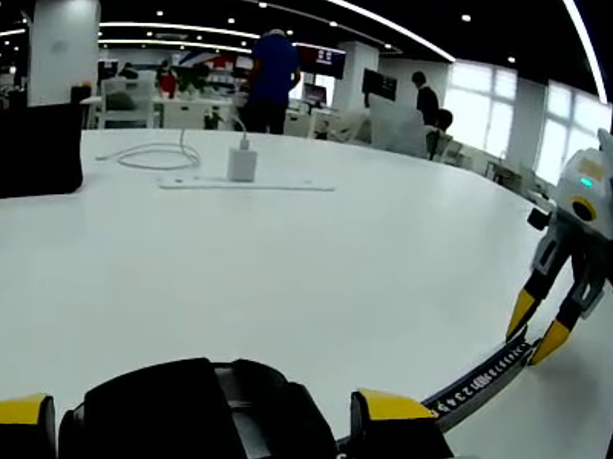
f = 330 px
3D distance between point x=363, y=404 and the black case located at x=192, y=439	0.057 m
point x=141, y=37 rearward offset from point x=37, y=233	4.170 m
point x=117, y=322 z distance from camera	0.179 m
measured depth of point x=322, y=361	0.198 m
the black case located at x=192, y=439 camera range	0.053 m
estimated depth of point x=363, y=404	0.091 m
point x=328, y=354 range from camera	0.206 m
